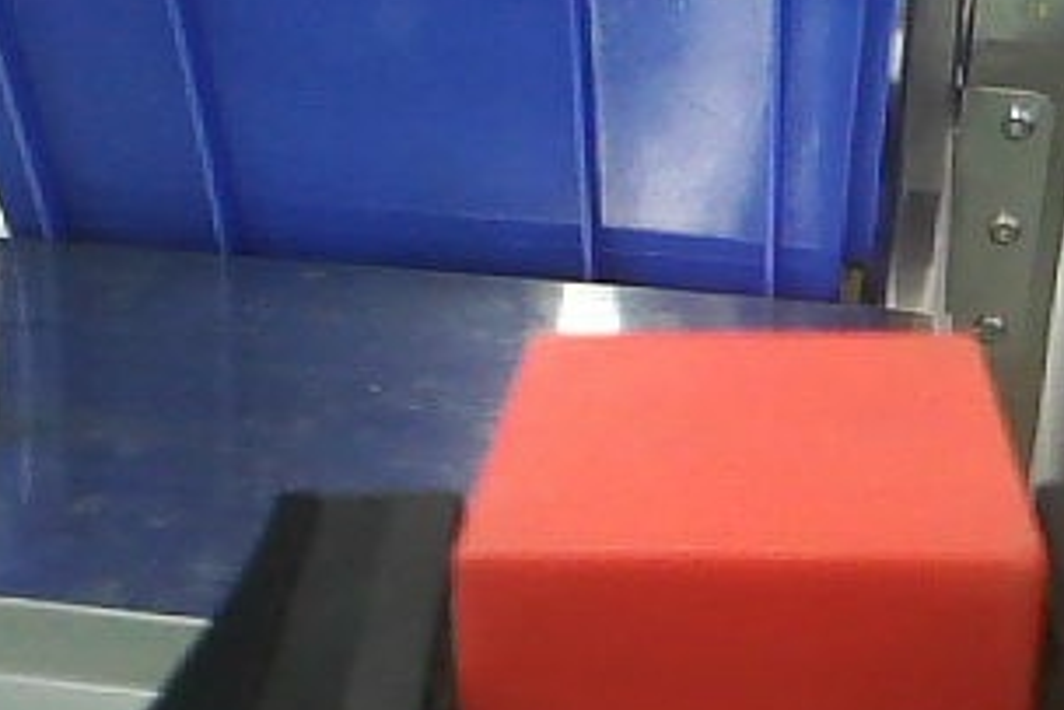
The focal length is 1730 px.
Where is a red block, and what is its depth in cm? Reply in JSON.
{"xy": [750, 554], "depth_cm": 8.9}
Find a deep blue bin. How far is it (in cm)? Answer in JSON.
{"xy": [593, 47], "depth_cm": 56.7}
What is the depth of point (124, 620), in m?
0.425
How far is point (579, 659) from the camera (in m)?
0.092
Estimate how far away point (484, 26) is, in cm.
56.8
